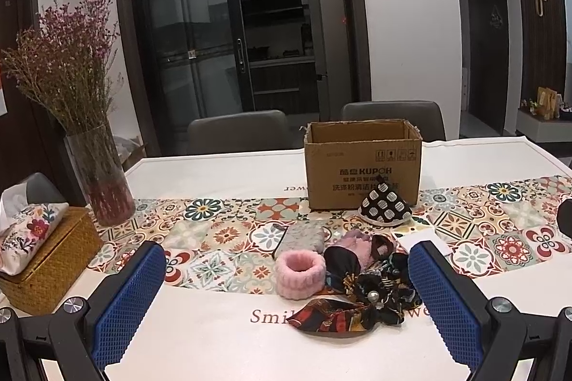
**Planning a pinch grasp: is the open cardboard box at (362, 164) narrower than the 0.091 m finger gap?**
no

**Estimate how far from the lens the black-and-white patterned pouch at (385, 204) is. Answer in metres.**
0.529

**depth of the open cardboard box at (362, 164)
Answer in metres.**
0.553

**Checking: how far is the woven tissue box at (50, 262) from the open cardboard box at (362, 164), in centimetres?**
63.0

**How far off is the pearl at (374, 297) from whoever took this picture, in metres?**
0.366

